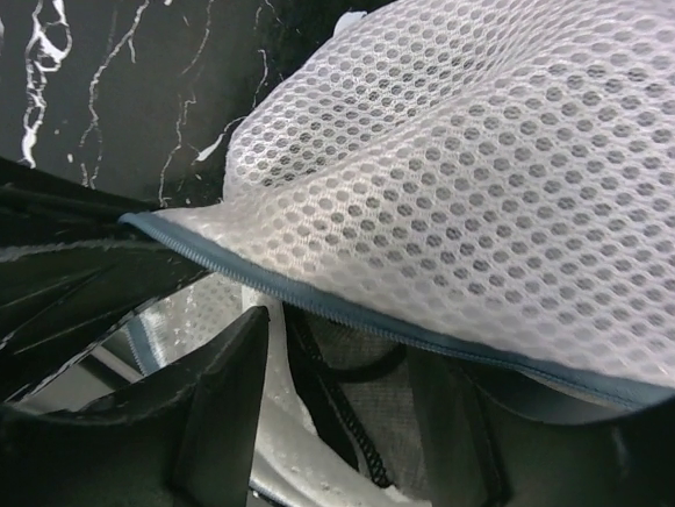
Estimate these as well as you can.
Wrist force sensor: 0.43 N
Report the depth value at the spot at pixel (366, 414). ~0.158 m.
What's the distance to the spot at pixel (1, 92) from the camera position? ~0.250 m.
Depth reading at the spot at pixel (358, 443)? ~0.156 m.
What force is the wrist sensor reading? 0.43 N
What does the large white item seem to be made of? It seems to be made of a soft mesh fabric with many small holes.
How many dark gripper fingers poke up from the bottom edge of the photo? Two fingers
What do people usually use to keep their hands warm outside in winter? Gloves or mittens
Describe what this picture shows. A close-up shows a white mesh bag or pouch with blue-grey edging, held open near black gripper parts on a black surface with white marble-like veins.
